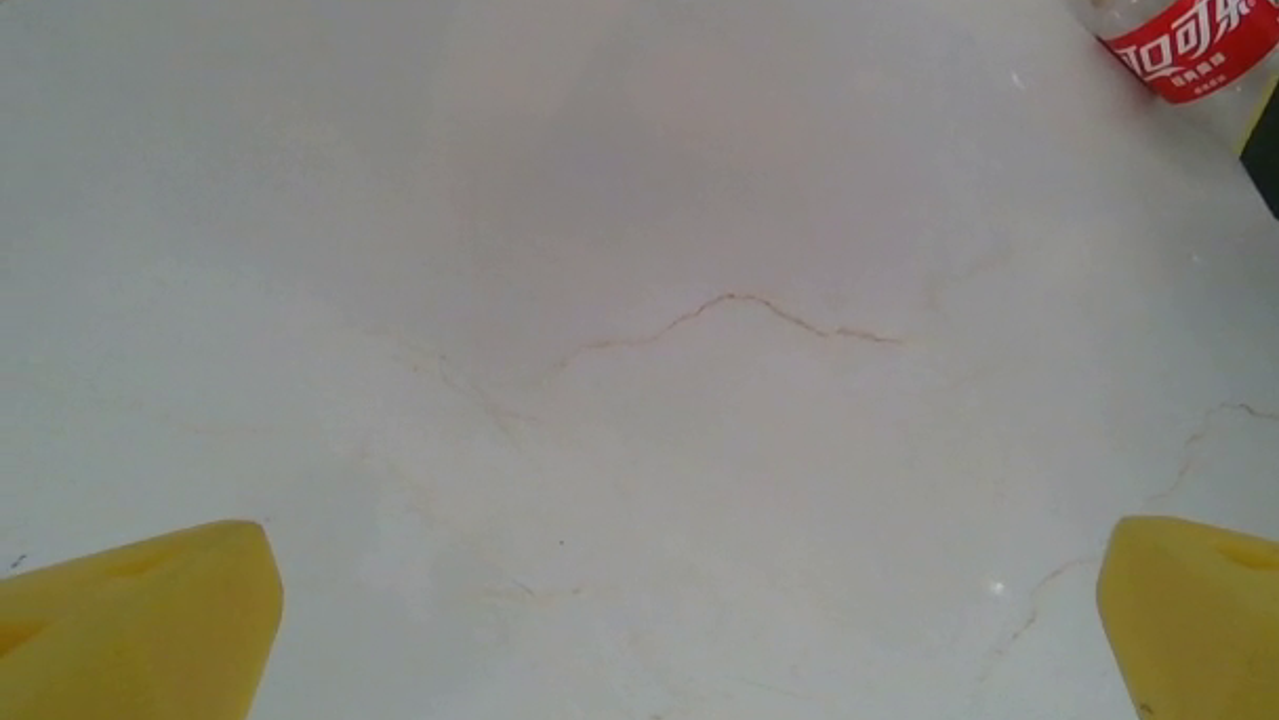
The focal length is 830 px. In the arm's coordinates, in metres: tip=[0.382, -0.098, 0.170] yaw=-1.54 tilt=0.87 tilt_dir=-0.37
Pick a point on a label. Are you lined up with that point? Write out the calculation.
Label: at (1231, 17)
Spot straight below the gripper: (455, 552)
Error right in the picture ≈ 0.296 m
Error up in the picture ≈ 0.209 m
Picture right, in the arm's axes = (cos(yaw), sin(yaw)) = (cos(-1.54), sin(-1.54)) = (0.031, -1.000)
Picture up, in the arm's axes = (-sin(yaw), cos(yaw)) = (1.000, 0.031)
Move = error right · picture right + error up · picture up = 0.296 · (0.031, -1.000) + 0.209 · (1.000, 0.031) = (0.218, -0.290) m
Goal = tip + move = (0.382, -0.098) + (0.218, -0.290) = (0.600, -0.388) m
Length of the move = √(0.218² + (-0.290)²) = 0.363 m
Lined up (within 0.02 m)? 0.363 ≥ 0.02, so no
